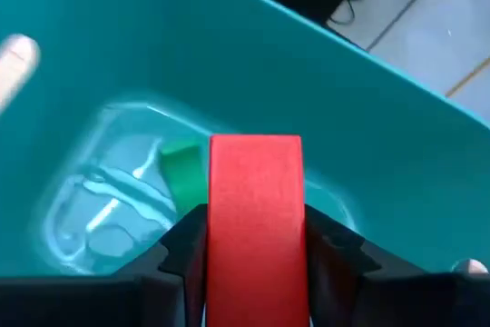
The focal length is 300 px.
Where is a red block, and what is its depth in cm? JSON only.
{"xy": [257, 242], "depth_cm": 8.7}
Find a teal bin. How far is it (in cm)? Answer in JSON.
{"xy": [161, 71], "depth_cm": 22.5}
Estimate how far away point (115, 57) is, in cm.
20.2
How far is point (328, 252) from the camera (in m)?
0.073
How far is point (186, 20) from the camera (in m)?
0.183
